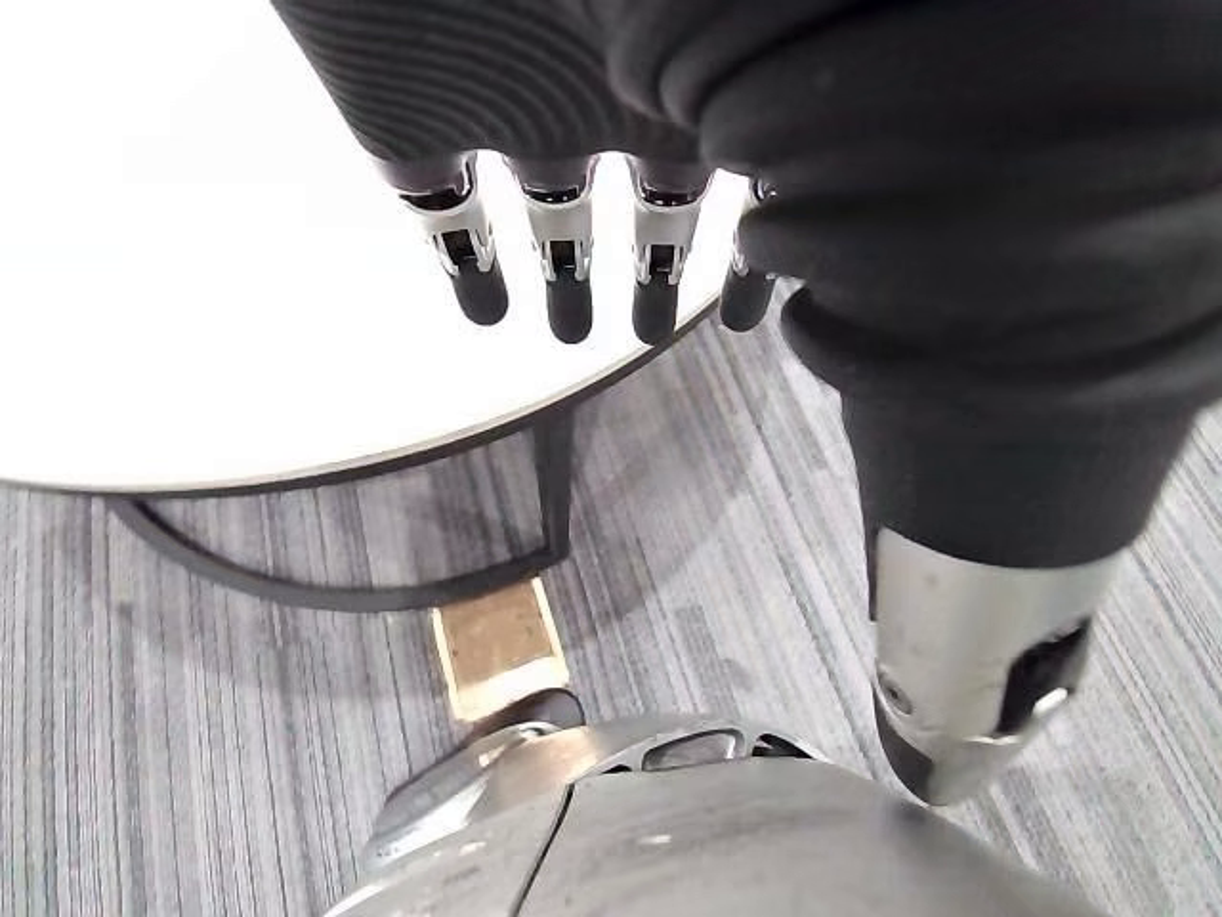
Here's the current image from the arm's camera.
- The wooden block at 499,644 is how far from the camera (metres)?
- about 0.556m
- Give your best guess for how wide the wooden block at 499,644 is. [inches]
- about 4.4in
